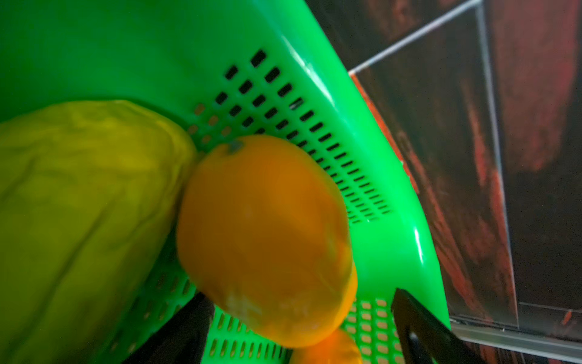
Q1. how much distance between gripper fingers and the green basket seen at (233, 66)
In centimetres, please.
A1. 9.7 cm, roughly.

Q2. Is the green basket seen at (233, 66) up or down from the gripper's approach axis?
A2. Go up.

